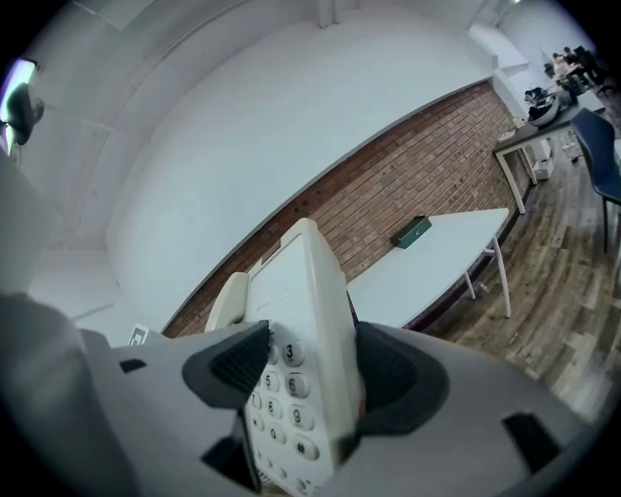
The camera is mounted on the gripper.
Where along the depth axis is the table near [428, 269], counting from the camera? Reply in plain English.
About 0.541 m.
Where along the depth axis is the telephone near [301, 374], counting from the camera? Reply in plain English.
About 0.071 m.
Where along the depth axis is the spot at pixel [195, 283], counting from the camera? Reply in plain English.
About 0.994 m.
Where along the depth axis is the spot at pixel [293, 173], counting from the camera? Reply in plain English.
About 0.856 m.
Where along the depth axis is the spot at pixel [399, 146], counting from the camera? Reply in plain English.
About 0.906 m.
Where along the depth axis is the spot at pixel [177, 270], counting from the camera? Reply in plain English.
About 0.986 m.
